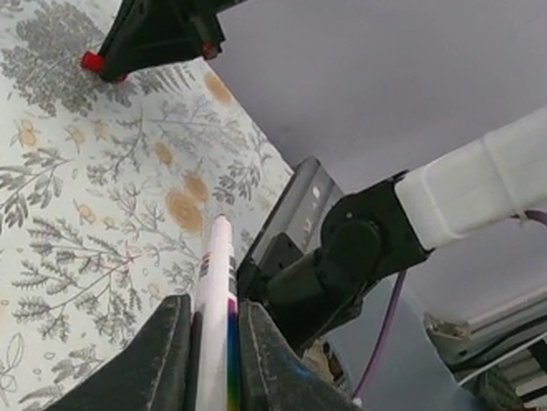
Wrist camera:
### Tell me the distance from the camera to the white marker at (216, 330). Reply in plain English.
Approximately 0.130 m.

### Checking: how far is the small red cap at (91, 60) from my camera right now? Reply in plain English.
Depth: 0.506 m.

### pixel (151, 219) vs pixel (312, 27), which is further away
Reply in plain English.
Pixel (312, 27) is farther.

### I'd like the distance from the camera to pixel (312, 95). Reply in plain English.
0.754 m from the camera.

### Looking at this photo, is pixel (431, 2) farther from the camera than pixel (330, 267)? (yes/no)
Yes

### I need to know which is nearer the camera, pixel (284, 7) or pixel (150, 257). Reply in plain English.
The closer one is pixel (150, 257).

